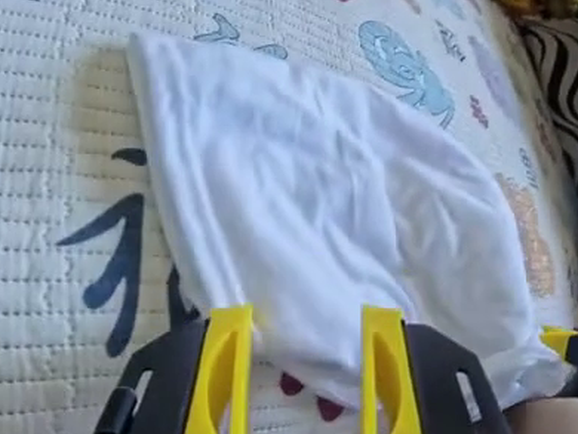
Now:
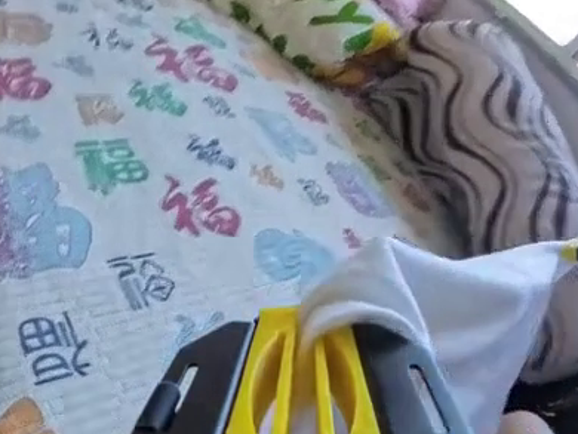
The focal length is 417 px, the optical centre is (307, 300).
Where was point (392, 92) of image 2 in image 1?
[554, 32]
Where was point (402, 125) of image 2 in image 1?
[554, 68]
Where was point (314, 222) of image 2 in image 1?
[442, 64]
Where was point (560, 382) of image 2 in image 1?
out of view
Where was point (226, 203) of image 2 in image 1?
out of view
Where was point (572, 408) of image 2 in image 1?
out of view
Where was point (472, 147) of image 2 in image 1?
out of view
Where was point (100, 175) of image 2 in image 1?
out of view
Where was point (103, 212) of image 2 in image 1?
out of view
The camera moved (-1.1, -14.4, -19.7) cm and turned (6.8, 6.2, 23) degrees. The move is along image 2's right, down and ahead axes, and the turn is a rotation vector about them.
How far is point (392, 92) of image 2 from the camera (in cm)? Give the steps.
Match in image 1: (554, 32)
Lens distortion: too large to triangulate
Depth: about 123.4 cm
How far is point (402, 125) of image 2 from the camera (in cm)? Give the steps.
Match in image 1: (554, 68)
Lens distortion: too large to triangulate
Depth: about 121.3 cm
